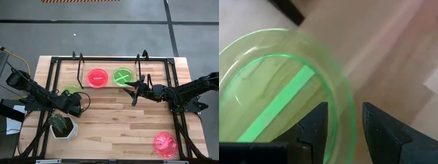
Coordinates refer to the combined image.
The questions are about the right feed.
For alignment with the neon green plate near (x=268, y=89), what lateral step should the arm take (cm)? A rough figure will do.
7 centimeters left
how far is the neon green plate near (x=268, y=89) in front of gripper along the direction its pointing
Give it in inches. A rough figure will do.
~2 inches
